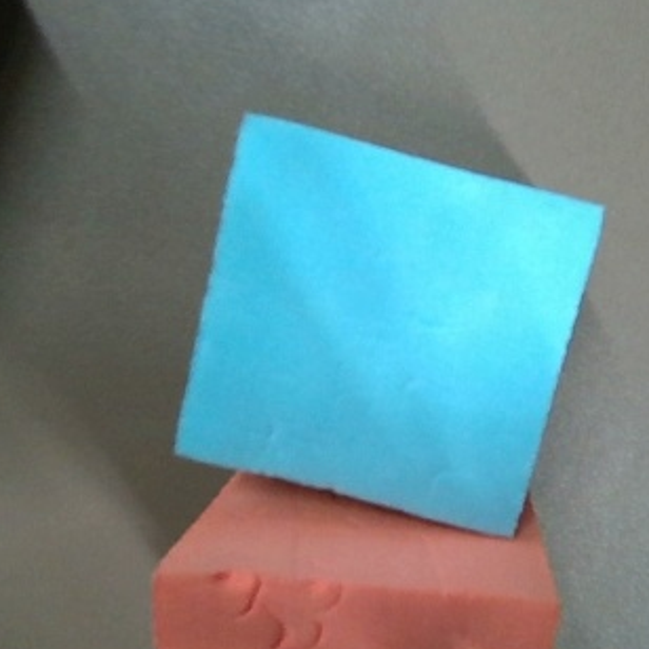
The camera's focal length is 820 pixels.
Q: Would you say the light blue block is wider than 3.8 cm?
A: Yes.
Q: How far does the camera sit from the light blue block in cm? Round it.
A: 13
